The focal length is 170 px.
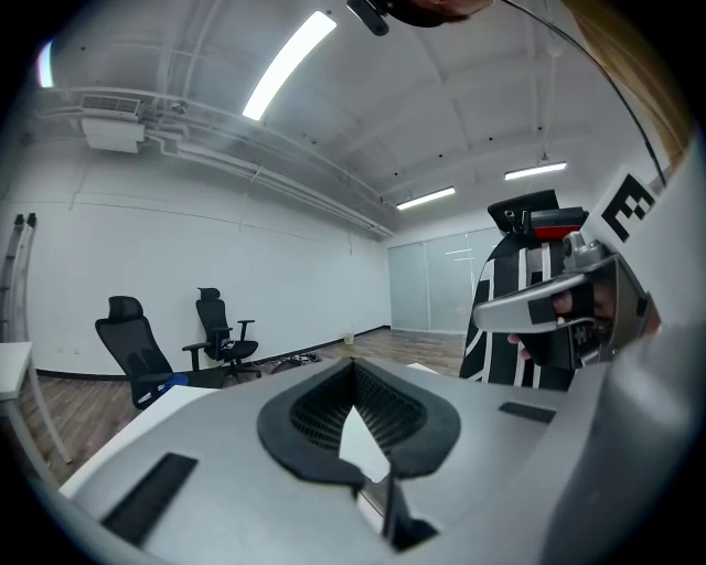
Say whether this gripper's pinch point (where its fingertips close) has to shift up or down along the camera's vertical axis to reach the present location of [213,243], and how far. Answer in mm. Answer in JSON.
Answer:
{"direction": "up", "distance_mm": 528}

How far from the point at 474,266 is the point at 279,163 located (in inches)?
172.39

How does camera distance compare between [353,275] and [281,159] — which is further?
[353,275]

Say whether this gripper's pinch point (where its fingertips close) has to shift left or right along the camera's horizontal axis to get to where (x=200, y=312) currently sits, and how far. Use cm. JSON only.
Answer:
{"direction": "left", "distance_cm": 165.3}

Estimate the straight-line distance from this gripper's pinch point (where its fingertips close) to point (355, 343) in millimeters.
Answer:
3473

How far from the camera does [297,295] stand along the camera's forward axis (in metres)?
2.730

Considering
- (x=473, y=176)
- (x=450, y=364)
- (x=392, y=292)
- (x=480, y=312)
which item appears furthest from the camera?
(x=392, y=292)

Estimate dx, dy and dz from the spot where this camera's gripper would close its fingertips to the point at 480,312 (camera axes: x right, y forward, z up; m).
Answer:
(0.103, 0.012, 0.024)

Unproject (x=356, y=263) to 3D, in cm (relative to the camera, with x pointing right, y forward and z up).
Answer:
(10.0, 393.6, 38.3)

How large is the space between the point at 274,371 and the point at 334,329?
5.239 ft

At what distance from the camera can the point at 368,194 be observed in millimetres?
3719

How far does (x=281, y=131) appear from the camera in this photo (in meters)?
2.061

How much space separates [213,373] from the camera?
963 mm

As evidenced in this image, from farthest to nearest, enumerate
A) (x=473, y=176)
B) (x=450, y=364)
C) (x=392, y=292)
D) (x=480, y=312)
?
(x=392, y=292) > (x=473, y=176) > (x=450, y=364) > (x=480, y=312)

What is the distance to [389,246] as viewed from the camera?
4.666 m

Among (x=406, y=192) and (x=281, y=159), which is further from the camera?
(x=406, y=192)

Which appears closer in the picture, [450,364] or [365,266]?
[450,364]

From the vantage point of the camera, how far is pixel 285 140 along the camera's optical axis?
2014 mm

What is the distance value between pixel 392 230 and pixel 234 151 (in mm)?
4080

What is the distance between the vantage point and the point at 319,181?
302.6 centimetres

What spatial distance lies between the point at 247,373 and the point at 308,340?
1189mm

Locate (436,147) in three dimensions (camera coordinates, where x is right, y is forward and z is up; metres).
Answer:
(1.605, 2.501, 2.539)

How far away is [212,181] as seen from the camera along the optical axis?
68.42 inches

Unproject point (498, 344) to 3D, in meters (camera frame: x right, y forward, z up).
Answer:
(0.229, 0.203, -0.104)

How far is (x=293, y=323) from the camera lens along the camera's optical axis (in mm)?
2631

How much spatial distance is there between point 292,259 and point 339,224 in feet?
4.798

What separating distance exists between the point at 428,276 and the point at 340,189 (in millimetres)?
2935
